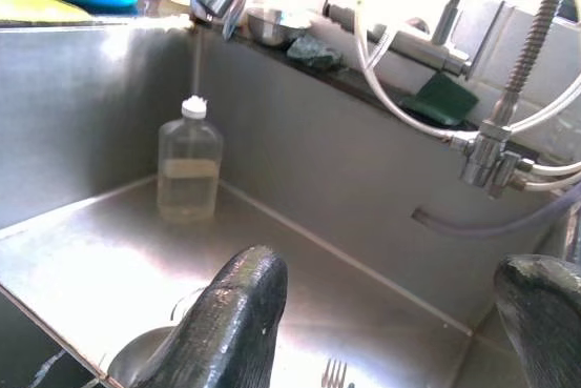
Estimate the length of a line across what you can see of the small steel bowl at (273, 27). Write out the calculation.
Real span ~ 7.8 cm
Opposite edges: (249, 27), (308, 27)
Apparent span = 308 - 249 = 59 px
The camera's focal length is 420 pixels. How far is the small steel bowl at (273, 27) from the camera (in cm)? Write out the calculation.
Distance = focal length * real span / apparent span = 420 * 7.8 / 59 = 55.5 cm
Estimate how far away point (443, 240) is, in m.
0.527
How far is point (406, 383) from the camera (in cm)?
47.7
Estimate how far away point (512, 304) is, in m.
0.090
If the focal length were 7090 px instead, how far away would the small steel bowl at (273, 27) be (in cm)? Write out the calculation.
Distance = focal length * real span / apparent span = 7090 * 7.8 / 59 = 937.3 cm
